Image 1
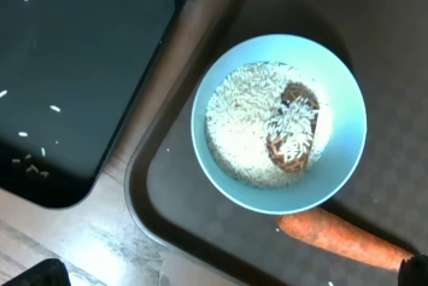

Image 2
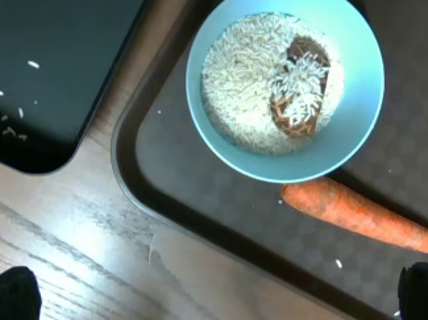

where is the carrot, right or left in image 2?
right
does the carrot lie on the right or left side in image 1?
right
